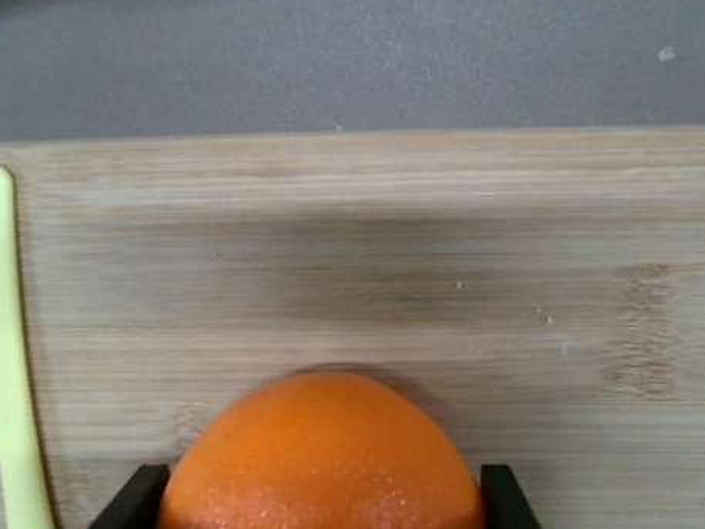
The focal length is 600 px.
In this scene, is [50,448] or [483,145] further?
[50,448]

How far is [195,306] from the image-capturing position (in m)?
0.163

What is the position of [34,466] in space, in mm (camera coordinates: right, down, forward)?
(-91, 58, 173)

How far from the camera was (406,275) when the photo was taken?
15.7 cm

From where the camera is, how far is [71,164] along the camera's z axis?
0.158m

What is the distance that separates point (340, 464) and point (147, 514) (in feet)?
0.168

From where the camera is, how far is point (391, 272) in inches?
6.19

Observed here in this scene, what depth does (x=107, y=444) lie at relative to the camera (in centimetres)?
17.2

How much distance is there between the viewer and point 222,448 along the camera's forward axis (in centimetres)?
12.9

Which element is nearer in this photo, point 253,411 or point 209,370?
point 253,411

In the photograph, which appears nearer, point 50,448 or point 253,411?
point 253,411

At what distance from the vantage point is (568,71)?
154mm

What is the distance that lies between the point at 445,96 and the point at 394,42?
19 millimetres

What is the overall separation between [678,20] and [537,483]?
12.8 cm

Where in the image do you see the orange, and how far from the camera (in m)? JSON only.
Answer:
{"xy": [323, 497], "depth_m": 0.117}

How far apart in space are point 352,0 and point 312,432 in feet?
0.356

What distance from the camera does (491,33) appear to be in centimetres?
15.4

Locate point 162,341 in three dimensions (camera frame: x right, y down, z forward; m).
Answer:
(-0.052, 0.021, 0.165)
